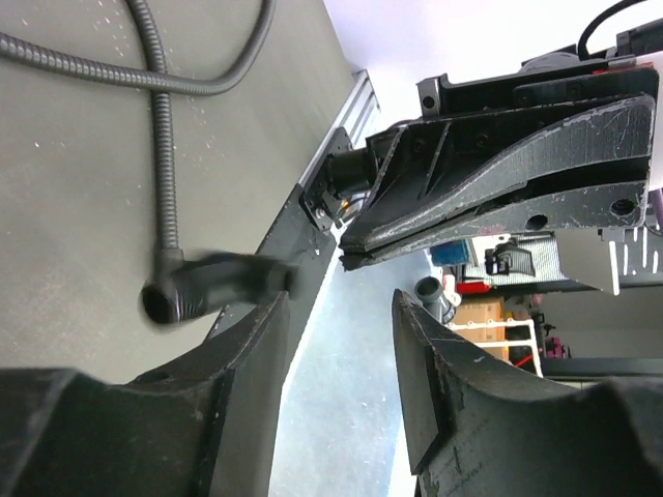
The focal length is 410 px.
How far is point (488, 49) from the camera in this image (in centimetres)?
69.9

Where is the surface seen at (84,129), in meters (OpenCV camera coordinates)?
(-0.176, -0.083, 0.279)

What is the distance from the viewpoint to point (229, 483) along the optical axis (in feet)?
0.254

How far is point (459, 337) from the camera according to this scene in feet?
0.325

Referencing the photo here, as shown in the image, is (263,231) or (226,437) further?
(263,231)

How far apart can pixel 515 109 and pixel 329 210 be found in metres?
0.399

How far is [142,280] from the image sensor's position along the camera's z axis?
0.306m

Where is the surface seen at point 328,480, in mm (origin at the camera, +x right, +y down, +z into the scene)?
(-10, 285, 493)

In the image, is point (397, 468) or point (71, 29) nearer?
point (71, 29)

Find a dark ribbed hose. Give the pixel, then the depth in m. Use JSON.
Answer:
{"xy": [157, 145], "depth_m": 0.327}

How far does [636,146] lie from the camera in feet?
0.493

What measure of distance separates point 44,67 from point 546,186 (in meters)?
0.298

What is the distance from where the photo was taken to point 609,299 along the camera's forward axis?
5.051 meters

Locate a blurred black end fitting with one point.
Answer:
[207, 288]

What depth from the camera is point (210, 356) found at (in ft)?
0.288

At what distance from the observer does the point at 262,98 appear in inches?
18.68

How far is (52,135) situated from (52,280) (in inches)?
3.70

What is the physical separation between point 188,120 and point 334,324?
0.317m

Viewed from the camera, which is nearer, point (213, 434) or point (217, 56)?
point (213, 434)
